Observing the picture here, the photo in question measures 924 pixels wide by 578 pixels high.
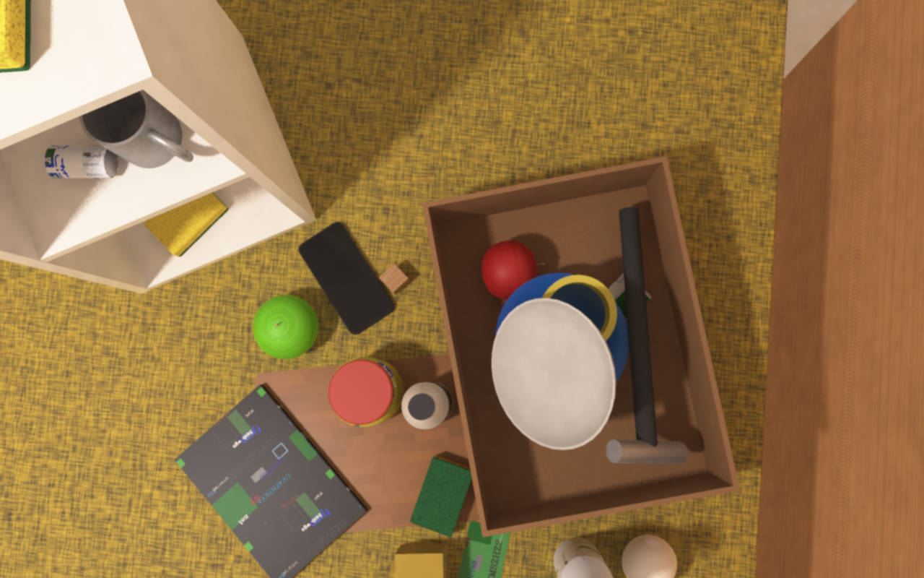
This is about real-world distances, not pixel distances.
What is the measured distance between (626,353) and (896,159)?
1.426 ft

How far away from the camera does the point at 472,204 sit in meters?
1.03

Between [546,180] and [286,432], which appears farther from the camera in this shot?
[286,432]

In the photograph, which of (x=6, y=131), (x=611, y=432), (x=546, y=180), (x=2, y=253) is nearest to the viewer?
(x=6, y=131)

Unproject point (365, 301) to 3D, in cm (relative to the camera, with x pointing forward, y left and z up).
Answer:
(110.5, 12.9, -1.7)

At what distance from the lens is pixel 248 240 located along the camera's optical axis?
1.12 metres

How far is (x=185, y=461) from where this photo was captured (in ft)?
3.57

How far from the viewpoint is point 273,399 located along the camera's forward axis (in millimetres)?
1092

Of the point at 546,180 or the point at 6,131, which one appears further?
the point at 546,180

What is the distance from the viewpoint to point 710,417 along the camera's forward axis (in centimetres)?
99.4

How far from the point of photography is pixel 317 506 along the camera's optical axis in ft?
3.52

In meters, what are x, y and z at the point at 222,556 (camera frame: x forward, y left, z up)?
(1.085, 0.314, -0.351)

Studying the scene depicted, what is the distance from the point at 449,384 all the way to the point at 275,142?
0.38 metres

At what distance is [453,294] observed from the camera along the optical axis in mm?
1106

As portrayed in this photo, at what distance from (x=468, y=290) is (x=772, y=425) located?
684 mm

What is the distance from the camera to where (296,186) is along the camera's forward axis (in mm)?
1075

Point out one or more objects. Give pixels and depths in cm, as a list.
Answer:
- book (271, 485): 107.9 cm
- phone (346, 278): 111.0 cm

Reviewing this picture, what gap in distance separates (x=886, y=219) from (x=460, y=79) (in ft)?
1.95
